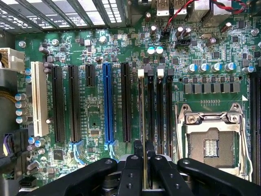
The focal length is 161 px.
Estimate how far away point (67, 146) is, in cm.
19.6
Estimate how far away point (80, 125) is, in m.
0.194
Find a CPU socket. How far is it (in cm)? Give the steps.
Location: (212, 140)
Edges: (177, 143), (246, 141)
Apparent span = √((246 - 177)² + (143 - 141)²) = 69 px
Actual span ≈ 7.5 cm
Depth = focal length × actual span / apparent span = 161 × 7.5 / 69 = 17.5 cm
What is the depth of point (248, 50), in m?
0.178
